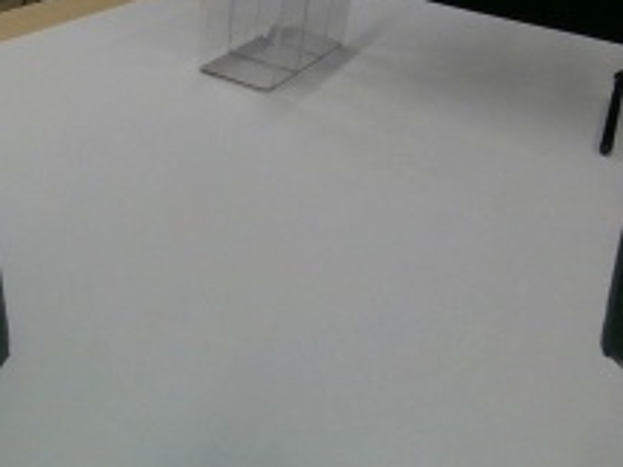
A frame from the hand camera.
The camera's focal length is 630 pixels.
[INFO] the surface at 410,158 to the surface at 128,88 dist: 18 cm
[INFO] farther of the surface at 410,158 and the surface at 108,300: the surface at 410,158
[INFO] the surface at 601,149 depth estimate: 41 cm
